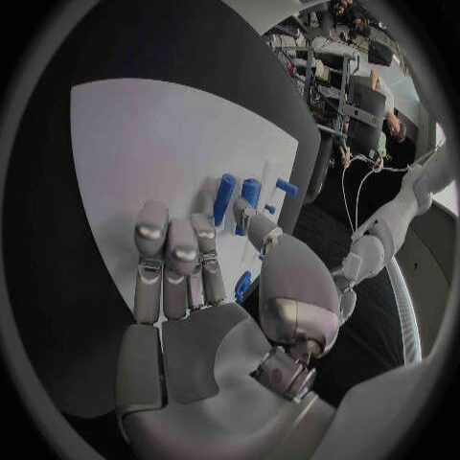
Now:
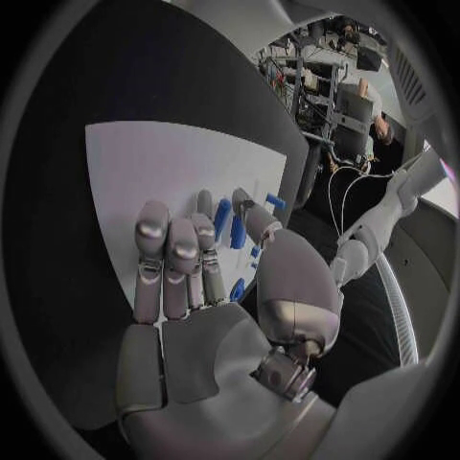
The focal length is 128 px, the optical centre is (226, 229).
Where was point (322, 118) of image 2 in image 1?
[334, 110]
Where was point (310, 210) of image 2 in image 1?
[321, 206]
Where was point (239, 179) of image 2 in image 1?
[246, 161]
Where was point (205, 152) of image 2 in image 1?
[206, 121]
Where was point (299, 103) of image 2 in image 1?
[310, 93]
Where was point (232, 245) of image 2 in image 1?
[237, 232]
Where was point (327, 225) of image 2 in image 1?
[337, 222]
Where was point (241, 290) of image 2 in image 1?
[246, 284]
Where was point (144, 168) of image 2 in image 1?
[132, 133]
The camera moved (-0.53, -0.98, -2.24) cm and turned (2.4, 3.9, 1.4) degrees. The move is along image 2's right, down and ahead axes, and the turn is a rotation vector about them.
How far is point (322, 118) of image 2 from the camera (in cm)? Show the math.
Match in image 1: (334, 110)
Lens distortion: too large to triangulate
Estimated depth ≈ 87.2 cm
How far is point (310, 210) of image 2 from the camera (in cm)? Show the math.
Match in image 1: (321, 206)
Lens distortion: too large to triangulate
Estimated depth ≈ 257.6 cm
